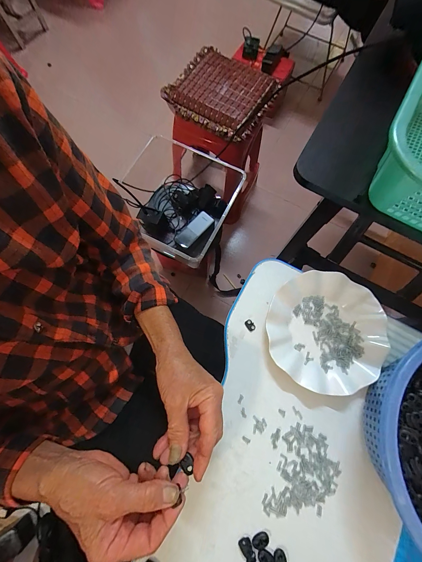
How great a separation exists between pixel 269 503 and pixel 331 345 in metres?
0.23

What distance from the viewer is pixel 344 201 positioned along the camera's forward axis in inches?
14.16

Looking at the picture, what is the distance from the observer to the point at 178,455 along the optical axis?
264 millimetres

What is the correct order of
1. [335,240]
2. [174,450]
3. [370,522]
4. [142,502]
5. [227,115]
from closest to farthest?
[142,502] → [174,450] → [370,522] → [335,240] → [227,115]

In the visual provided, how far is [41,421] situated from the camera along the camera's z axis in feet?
1.12

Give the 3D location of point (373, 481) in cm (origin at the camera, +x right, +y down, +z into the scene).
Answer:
(22.4, 27.7, 34.1)

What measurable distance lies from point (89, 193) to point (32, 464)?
0.30 m

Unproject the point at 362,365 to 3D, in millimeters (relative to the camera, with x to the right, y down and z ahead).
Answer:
(229, 128, 373)

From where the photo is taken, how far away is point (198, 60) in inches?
32.75

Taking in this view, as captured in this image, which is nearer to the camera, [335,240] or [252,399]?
[252,399]

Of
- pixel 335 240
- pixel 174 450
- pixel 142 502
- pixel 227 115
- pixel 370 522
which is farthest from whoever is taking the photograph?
pixel 227 115

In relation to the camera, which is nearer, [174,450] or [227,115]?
[174,450]

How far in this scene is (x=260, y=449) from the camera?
0.35 meters

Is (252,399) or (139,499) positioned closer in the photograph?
(139,499)

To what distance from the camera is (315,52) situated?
5.757 ft

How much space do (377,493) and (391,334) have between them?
0.22 m

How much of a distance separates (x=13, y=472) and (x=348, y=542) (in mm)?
415

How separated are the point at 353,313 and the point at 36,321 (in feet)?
1.45

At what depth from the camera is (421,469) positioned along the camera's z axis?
0.29 metres

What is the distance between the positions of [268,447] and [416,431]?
18.2 centimetres

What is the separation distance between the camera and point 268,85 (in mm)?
805

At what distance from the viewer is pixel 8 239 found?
21.1 centimetres

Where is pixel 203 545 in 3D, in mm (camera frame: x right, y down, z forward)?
(-10, 342, 319)
